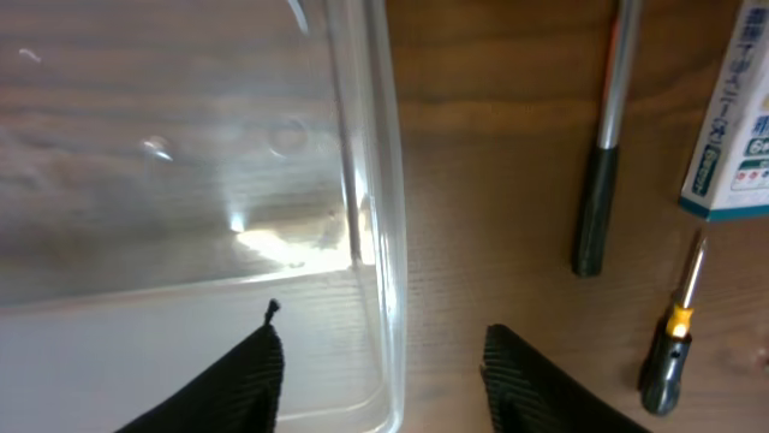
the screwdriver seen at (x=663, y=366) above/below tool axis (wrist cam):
Down: 138mm.
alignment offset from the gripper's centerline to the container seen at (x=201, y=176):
Left: 89mm, up: 9mm.
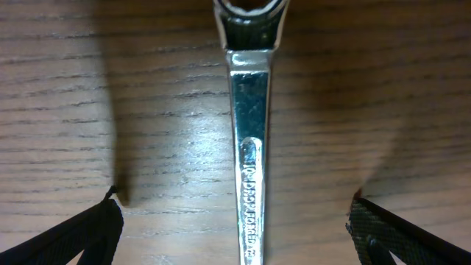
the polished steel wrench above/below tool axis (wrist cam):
Up: 52mm.
